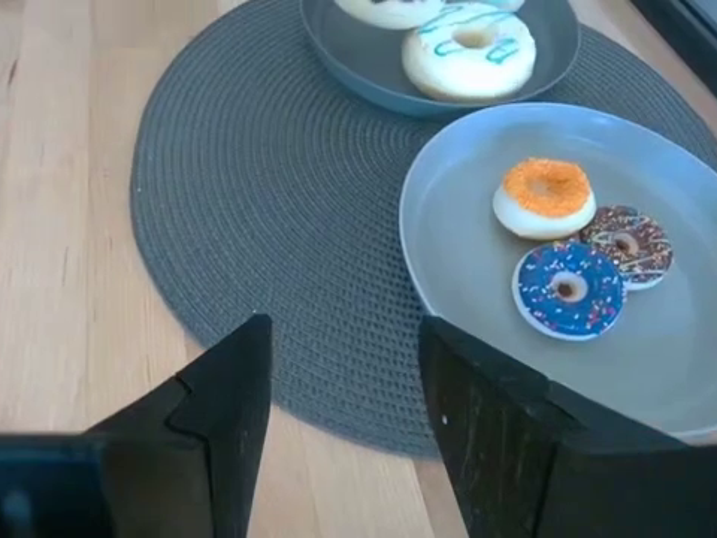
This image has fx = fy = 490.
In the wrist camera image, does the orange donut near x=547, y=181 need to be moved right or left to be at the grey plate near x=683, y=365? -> Right
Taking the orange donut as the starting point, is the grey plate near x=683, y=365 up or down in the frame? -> Down
